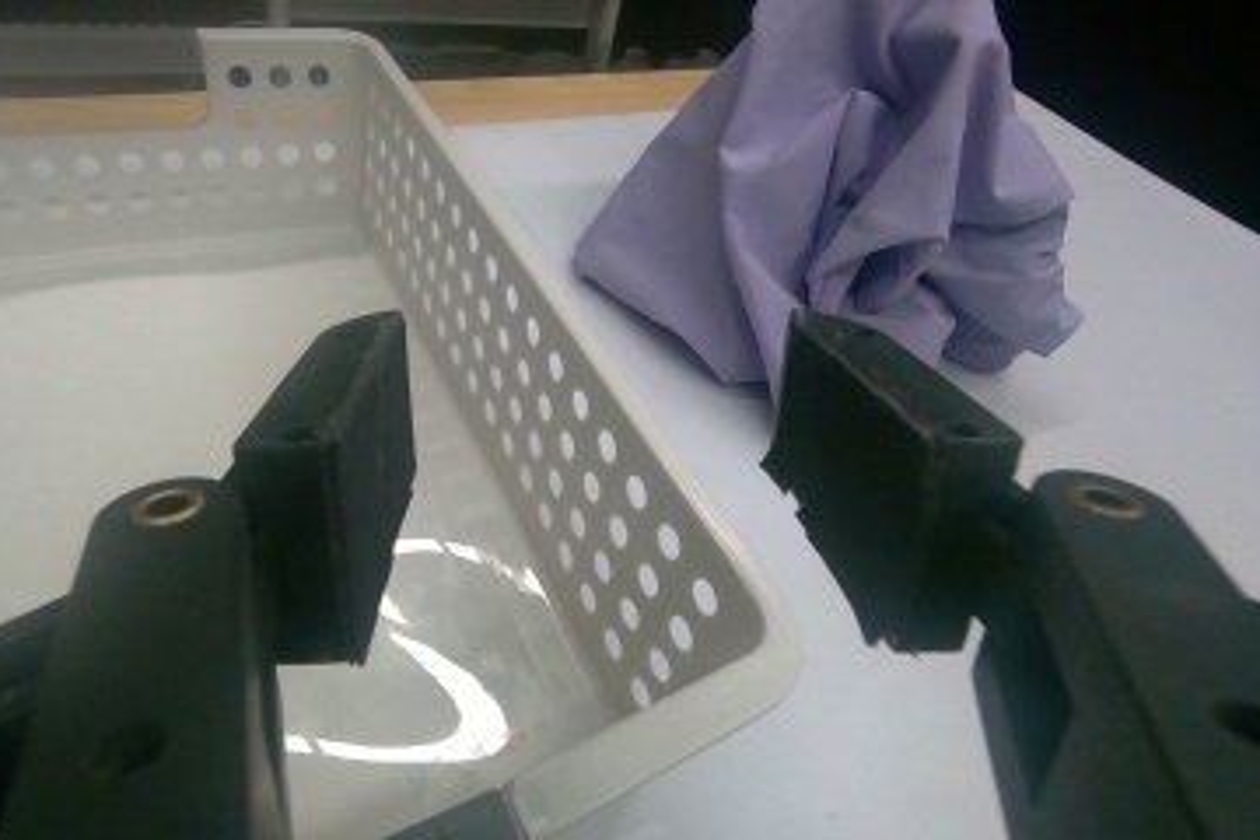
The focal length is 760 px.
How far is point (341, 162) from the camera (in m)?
0.326
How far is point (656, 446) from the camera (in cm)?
17.3
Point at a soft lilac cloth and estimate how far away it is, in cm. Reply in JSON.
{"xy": [848, 187], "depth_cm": 30.8}
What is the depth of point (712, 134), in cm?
31.6
